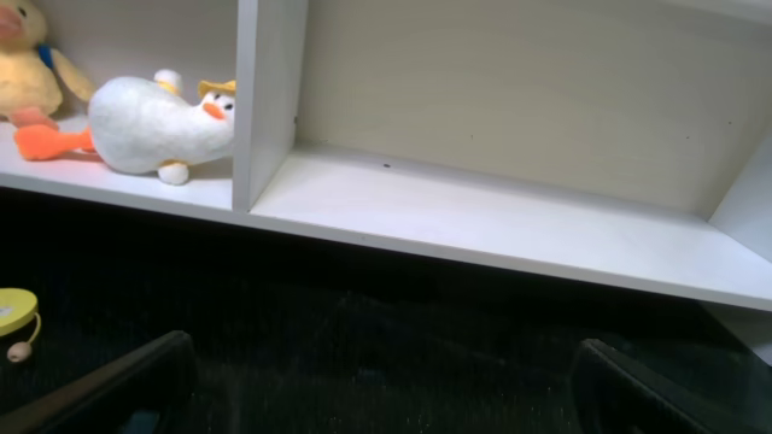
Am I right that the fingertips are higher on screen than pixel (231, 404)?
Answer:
yes
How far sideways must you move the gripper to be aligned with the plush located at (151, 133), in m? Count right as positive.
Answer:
-0.180
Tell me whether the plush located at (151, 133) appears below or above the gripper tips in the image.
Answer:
above
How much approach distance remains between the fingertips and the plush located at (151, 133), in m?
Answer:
0.217
